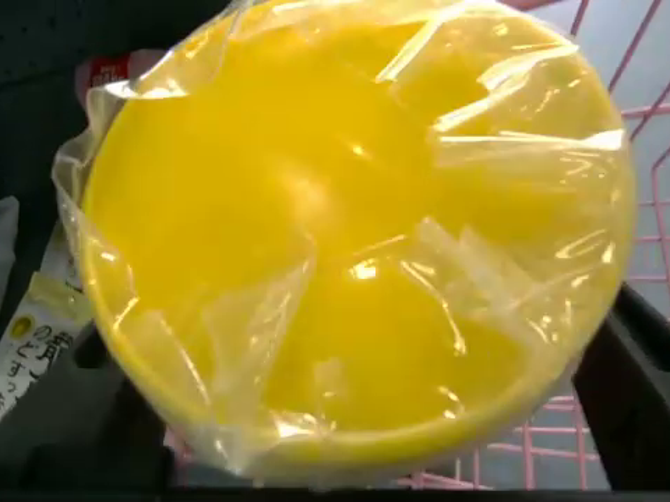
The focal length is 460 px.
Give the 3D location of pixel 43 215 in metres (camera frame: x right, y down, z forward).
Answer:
(-0.345, -0.042, 0.539)

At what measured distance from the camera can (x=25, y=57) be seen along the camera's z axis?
0.327 metres

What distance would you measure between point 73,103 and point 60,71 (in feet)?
0.140

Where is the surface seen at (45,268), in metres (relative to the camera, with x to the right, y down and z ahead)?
(-0.305, 0.019, 0.479)

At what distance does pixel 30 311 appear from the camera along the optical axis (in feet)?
1.508

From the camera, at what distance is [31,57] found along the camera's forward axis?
1.072ft

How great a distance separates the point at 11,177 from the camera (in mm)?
492

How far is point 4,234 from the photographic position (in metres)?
0.528

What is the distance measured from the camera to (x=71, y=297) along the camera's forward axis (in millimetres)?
450

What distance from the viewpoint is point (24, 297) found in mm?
470

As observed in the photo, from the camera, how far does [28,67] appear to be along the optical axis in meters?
0.336

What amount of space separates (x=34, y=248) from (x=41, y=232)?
0.021 metres

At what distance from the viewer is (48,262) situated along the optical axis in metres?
0.481

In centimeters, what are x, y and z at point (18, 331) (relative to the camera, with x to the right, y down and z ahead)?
(-31.4, 8.0, 45.1)
